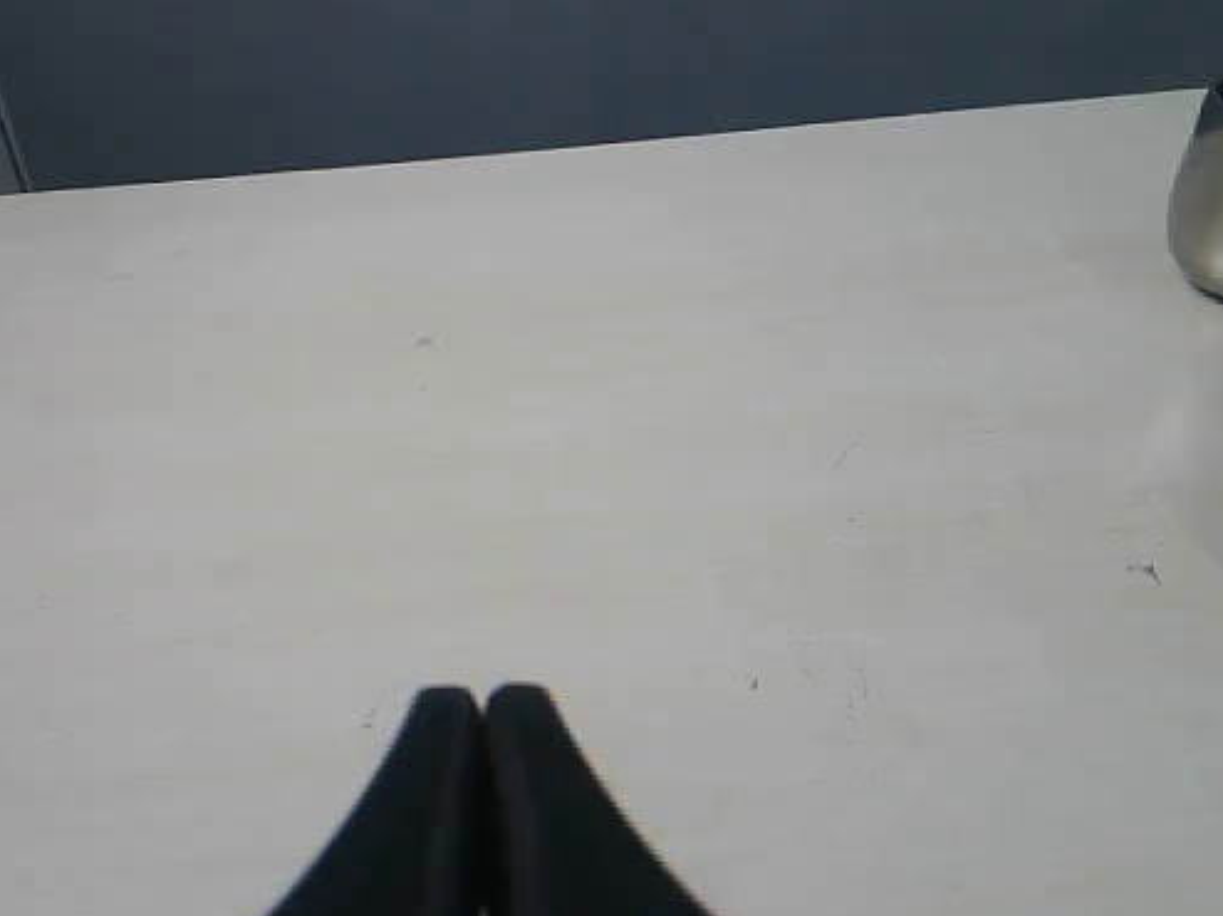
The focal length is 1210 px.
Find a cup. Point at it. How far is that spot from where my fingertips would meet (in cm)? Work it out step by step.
Where the fingertips would meet: pixel (482, 779), depth ≈ 12.0 cm
Cup: pixel (1219, 189), depth ≈ 49.2 cm
Forward = object depth - fingertip depth = 49.2 - 12.0 = 37.2 cm
Right of the fingertips ≈ 29.9 cm
Down from the fingertips ≈ -13.8 cm
Total distance = √(forward² + right² + down²) = √(37.2² + 29.9² + (-13.8)²) = 49.7 cm
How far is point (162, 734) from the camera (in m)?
0.361
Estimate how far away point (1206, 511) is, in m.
0.404
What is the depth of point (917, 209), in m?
0.603
